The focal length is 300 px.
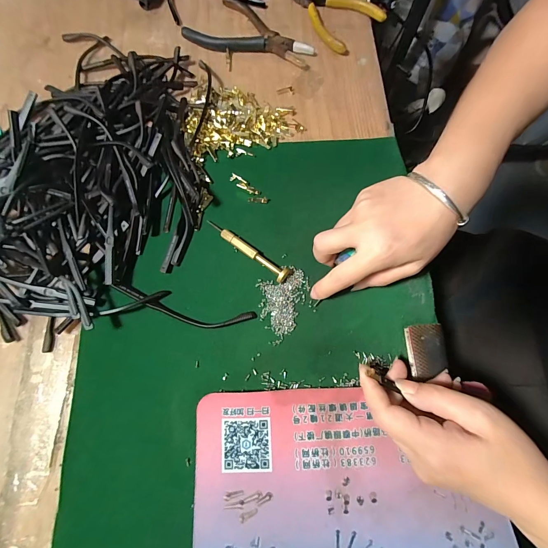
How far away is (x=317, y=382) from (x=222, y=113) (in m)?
0.289

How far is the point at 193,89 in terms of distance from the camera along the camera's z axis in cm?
33.6

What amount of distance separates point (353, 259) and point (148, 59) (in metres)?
0.332

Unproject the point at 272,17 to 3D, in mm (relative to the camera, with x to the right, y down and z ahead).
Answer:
(-2, -320, 372)

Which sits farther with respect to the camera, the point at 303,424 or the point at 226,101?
the point at 226,101

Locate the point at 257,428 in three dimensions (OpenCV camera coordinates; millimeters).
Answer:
(-13, 123, 237)

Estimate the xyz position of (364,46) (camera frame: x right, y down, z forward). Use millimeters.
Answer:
(109, -274, 359)

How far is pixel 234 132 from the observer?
12.39 inches

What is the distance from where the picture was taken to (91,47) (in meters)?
0.353

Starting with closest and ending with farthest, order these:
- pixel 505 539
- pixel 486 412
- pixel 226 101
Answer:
pixel 486 412
pixel 505 539
pixel 226 101

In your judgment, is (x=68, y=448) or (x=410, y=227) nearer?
(x=410, y=227)

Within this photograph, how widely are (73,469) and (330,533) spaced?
205 millimetres

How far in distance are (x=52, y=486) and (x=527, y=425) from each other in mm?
415

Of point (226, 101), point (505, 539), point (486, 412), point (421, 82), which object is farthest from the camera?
point (421, 82)

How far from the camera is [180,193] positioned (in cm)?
28.1

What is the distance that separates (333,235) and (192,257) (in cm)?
13.3

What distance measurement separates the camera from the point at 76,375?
25.6cm

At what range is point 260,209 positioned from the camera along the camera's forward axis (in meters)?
0.295

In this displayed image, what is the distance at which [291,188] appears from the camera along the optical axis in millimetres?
302

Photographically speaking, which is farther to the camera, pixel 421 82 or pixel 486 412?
pixel 421 82

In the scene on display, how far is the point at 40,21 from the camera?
0.368m

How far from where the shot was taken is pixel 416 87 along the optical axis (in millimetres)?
1181

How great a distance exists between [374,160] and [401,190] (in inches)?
3.88
